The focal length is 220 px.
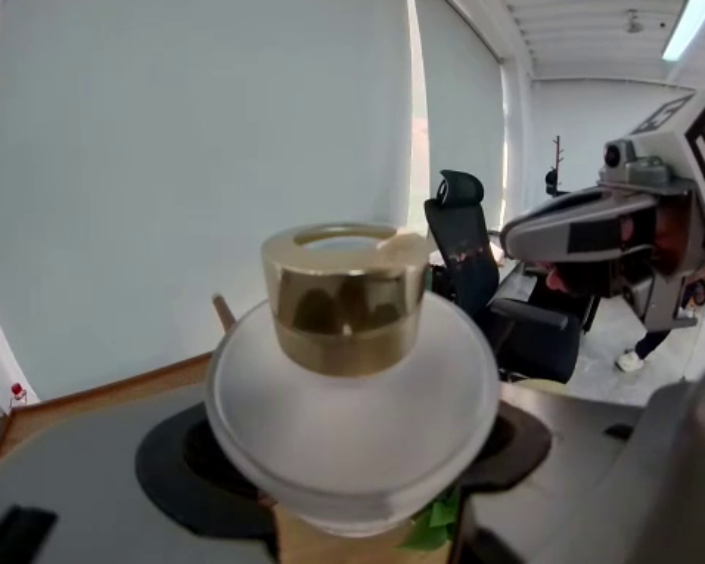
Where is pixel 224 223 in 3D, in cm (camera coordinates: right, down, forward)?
(-40.0, -17.8, 62.6)

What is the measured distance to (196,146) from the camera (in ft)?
1.64

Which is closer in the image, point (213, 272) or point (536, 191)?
point (213, 272)

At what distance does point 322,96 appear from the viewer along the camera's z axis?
689 millimetres

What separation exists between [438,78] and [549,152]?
2.15 meters

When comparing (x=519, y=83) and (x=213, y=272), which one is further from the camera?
(x=519, y=83)

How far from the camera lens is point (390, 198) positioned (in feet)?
3.52

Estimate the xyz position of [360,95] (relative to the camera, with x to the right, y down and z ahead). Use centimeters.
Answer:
(3.6, -81.4, 78.6)

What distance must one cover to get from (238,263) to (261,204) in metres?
0.21

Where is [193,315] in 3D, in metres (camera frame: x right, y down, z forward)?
(-0.510, 0.114, 0.631)

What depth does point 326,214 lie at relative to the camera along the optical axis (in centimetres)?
86.6

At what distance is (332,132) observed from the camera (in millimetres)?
766

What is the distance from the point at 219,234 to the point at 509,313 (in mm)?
972

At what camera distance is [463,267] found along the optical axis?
0.97 meters

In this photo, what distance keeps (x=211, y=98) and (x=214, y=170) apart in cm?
22.9

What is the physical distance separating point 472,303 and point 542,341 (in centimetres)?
37.5

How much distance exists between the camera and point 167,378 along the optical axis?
0.43 metres

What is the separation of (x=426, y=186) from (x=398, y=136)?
354 mm

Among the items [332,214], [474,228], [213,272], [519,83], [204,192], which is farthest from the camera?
[519,83]

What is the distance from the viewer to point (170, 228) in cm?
52.3

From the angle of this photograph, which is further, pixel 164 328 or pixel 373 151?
pixel 373 151

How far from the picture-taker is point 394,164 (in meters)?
1.03

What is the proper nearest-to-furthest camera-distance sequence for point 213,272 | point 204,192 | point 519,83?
point 204,192 → point 213,272 → point 519,83
